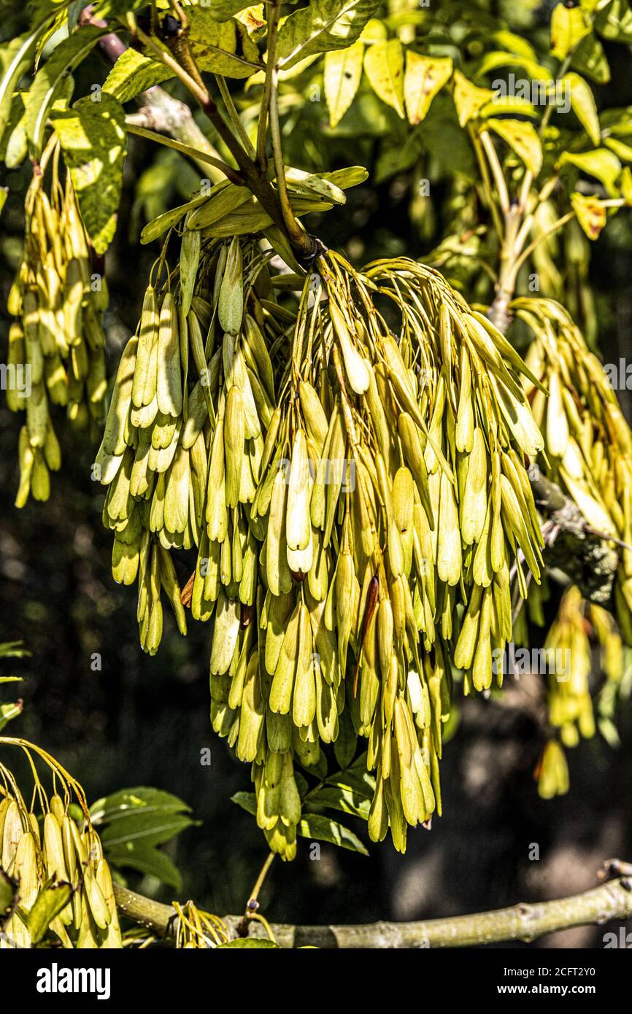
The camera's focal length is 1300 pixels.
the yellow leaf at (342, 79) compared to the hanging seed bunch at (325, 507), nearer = the hanging seed bunch
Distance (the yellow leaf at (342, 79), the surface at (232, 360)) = 235 millimetres
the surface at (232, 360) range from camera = 418 millimetres
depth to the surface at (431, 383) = 423 millimetres
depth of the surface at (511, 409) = 427 millimetres
